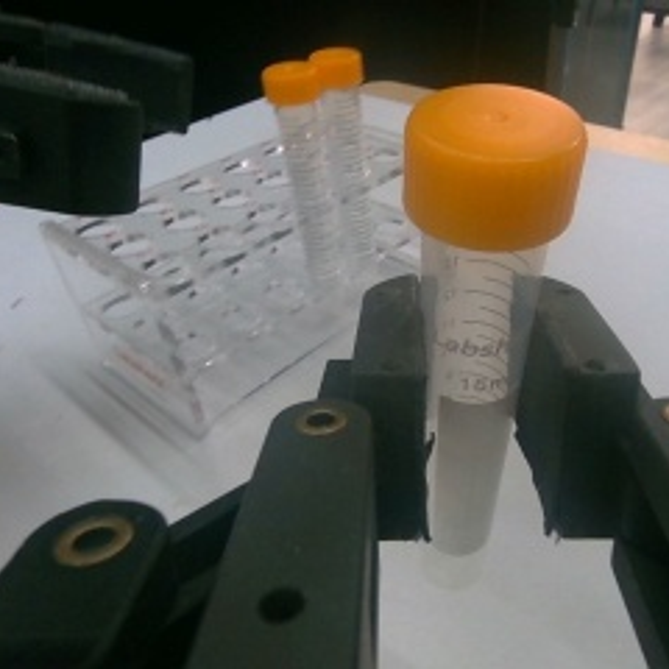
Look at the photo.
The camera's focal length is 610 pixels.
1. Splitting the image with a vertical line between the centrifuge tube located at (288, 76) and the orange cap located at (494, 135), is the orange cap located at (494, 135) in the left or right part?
right
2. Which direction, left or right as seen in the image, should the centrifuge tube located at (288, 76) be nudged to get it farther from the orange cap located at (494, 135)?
left
